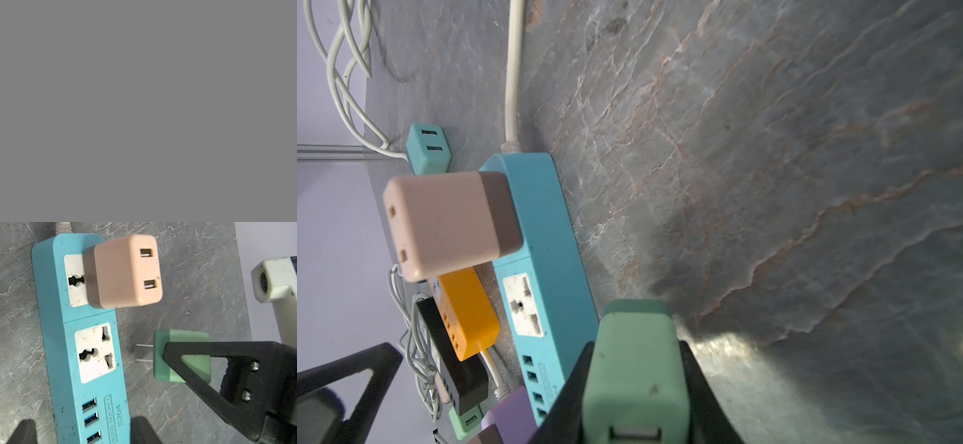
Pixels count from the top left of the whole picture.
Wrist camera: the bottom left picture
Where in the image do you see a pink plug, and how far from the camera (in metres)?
(127,272), 0.146 metres

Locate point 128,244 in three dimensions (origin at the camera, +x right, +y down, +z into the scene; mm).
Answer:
(-11, -48, 143)

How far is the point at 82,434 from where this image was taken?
175mm

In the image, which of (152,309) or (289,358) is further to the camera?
(152,309)

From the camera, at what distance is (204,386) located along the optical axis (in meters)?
0.219

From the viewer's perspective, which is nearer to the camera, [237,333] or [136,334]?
[136,334]

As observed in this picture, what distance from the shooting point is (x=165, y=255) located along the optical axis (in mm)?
300

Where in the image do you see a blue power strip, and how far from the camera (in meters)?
(90, 315), 0.176 meters

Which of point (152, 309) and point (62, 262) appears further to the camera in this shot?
point (152, 309)

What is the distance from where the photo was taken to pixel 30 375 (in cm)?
17.2

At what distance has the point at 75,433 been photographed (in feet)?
0.576

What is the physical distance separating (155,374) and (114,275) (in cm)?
11.5

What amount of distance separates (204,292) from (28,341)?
0.261 meters

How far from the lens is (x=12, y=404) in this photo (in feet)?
0.535

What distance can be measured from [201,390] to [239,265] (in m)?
0.310

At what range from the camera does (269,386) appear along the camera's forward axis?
0.207m

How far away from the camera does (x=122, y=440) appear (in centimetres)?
20.5

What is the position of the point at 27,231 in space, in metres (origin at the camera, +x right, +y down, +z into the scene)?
(-0.087, -0.069, 0.163)

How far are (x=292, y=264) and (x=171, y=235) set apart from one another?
0.409 ft
